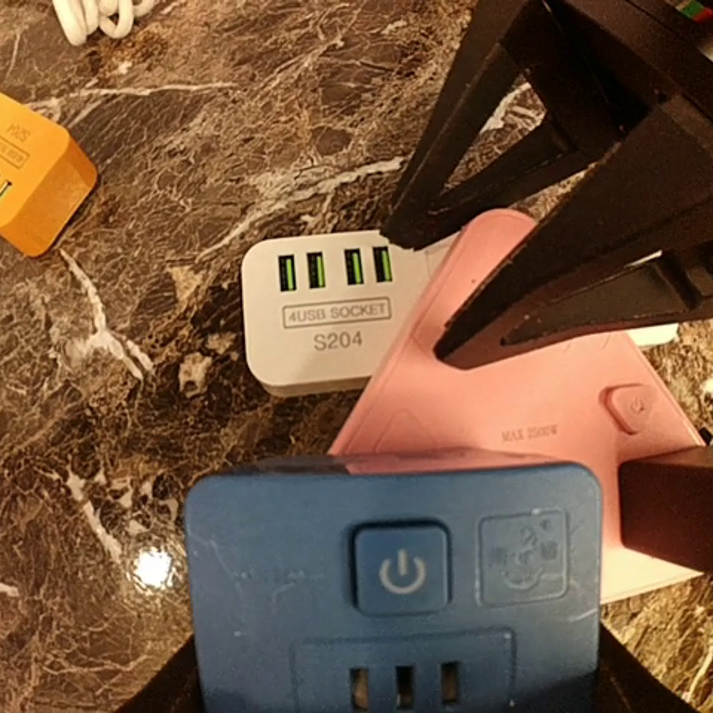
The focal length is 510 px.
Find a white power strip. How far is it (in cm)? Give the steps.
Location: (330, 297)
Opposite edges: (344, 234), (355, 388)
Apparent size = √((355 − 344)² + (388 − 234)²) = 154 px
True size ≈ 5.1 cm
Depth = focal length × true size ÷ apparent size = 510 × 5.1 ÷ 154 = 16.9 cm
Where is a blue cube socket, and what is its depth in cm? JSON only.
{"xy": [425, 585], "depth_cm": 5.9}
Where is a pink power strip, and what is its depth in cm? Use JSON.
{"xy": [587, 401], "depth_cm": 13.1}
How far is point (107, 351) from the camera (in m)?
0.177
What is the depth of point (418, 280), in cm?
16.4
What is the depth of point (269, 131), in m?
0.201
